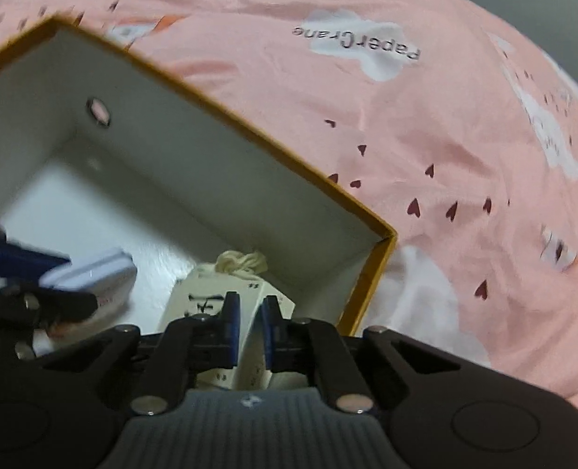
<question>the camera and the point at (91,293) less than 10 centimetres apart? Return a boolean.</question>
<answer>false</answer>
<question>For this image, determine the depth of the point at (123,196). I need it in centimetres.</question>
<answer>Its depth is about 22.7 centimetres.</answer>
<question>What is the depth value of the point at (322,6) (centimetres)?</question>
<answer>Estimated at 41.8 centimetres.</answer>
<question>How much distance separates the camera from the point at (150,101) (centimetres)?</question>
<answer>The depth is 16.2 centimetres.</answer>
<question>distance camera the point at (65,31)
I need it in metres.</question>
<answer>Close to 0.139 metres.</answer>
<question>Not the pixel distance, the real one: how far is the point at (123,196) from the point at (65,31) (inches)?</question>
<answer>Best guess: 4.8 inches.</answer>
